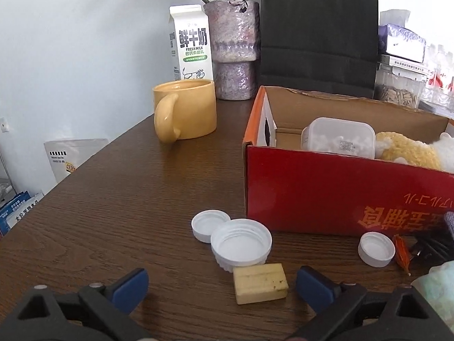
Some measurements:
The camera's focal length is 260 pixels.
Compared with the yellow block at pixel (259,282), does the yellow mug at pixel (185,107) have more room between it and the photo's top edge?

no

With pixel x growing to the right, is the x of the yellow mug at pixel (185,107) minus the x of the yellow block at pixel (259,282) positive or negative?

negative

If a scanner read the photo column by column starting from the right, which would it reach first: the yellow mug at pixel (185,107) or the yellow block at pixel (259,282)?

the yellow block

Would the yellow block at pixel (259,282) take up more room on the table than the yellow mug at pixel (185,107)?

no

